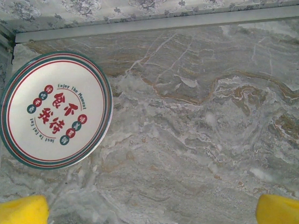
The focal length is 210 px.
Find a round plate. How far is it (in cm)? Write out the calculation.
Location: (55, 109)
Endpoints: (55, 52), (55, 168)
Apparent span = 168 - 52 = 116 px
Physical span ≈ 19.7 cm
Distance = focal length · physical span / apparent span = 210 · 19.7 / 116 = 35.7 cm
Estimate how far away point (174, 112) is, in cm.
34.2
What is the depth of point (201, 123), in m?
0.332
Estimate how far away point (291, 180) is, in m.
0.299
